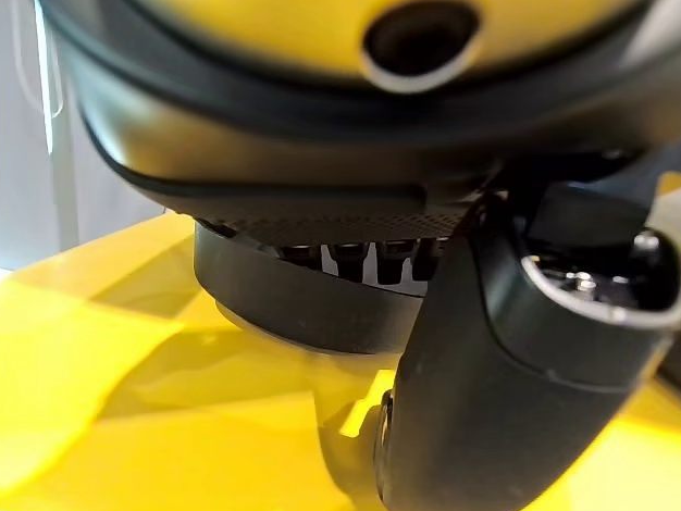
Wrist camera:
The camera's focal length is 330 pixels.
How far does the camera sit from the surface at x=370, y=187? Tell me briefly.
I'd estimate 6.1 centimeters.
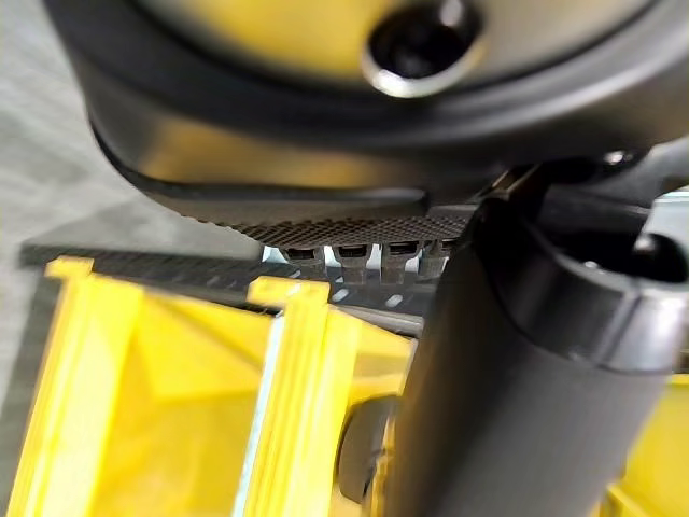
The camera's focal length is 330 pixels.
How far does the camera sit from the surface at x=39, y=345? Tell me briefly.
I'd estimate 60.9 centimeters.
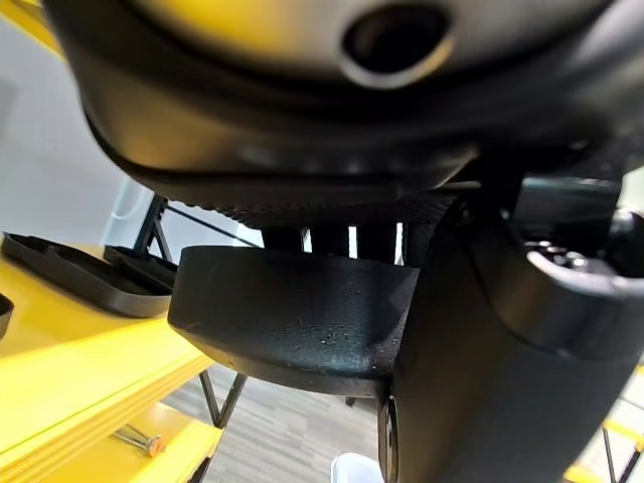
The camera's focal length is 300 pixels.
How far does the camera sit from the surface at x=343, y=197? Tell me briefly.
I'd estimate 6.6 centimeters.
